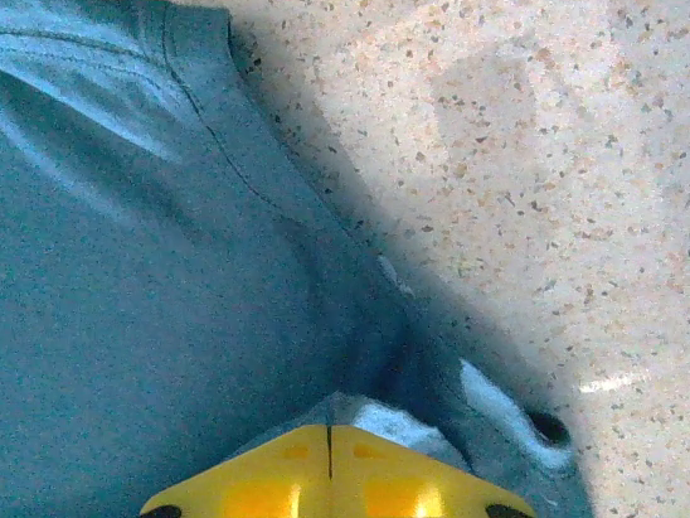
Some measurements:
camera depth of point [613, 194] - 6.1 inches.
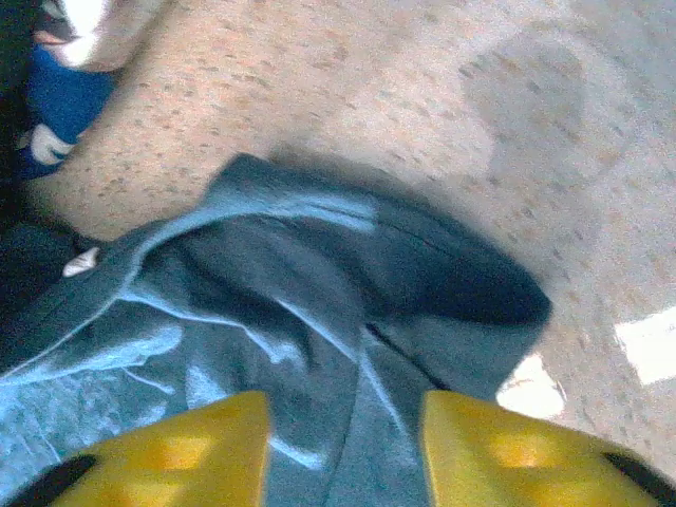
camera depth of point [288, 390] - 6.8 inches.
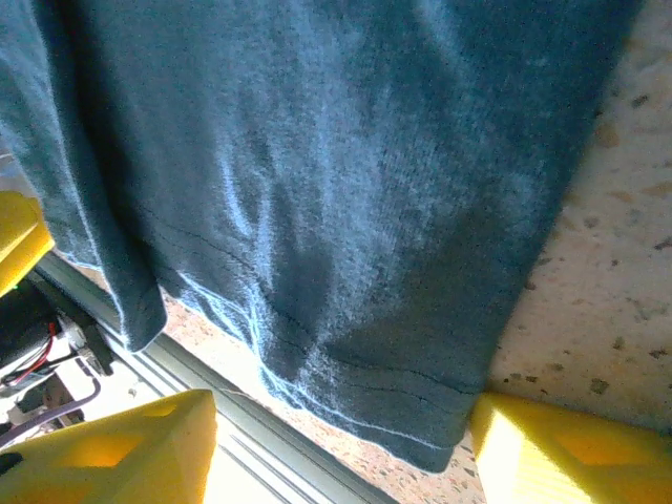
camera depth of point [45, 261] - 12.6 inches.
